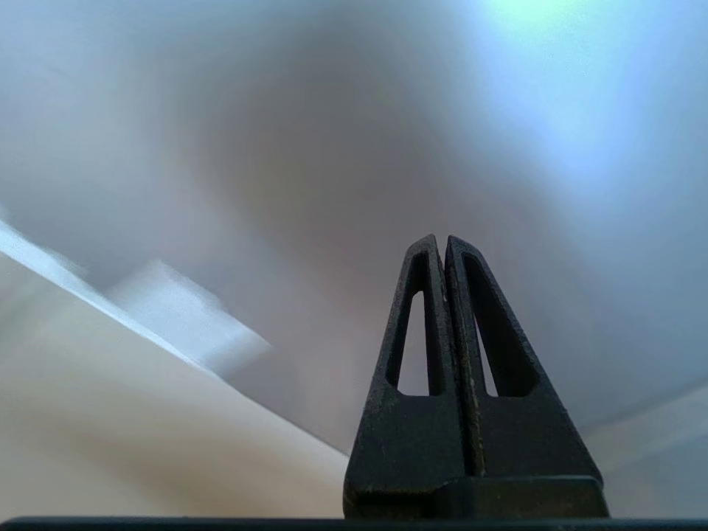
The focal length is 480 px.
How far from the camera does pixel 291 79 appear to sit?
0.831ft

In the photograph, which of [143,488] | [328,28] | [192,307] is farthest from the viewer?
[143,488]

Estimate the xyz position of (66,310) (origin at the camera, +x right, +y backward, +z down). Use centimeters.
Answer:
(-19.1, -33.8, 3.0)

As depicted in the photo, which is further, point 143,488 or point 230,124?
point 143,488

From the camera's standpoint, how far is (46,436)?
0.418 m

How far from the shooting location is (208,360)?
1.209 feet

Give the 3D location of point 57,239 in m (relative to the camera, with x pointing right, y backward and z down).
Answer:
(-0.177, -0.305, -0.016)

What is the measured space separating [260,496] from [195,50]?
0.416m

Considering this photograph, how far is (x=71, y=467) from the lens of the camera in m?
0.444

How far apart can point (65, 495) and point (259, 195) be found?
1.251ft

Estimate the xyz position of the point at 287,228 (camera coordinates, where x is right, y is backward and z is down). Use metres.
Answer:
(-0.039, -0.293, -0.022)

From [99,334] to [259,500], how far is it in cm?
24.8

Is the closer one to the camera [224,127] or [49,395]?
[224,127]

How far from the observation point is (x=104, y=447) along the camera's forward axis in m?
0.429

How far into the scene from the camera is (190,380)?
0.382 m

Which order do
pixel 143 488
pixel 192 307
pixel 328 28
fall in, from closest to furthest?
pixel 328 28, pixel 192 307, pixel 143 488

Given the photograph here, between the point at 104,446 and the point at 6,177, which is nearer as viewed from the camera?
the point at 6,177

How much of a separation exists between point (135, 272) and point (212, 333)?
66mm

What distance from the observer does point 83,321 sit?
344mm

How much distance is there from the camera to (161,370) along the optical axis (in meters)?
0.375

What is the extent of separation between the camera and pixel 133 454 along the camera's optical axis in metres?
0.438

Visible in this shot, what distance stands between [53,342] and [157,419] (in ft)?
0.336

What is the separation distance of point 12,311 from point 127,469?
7.41 inches
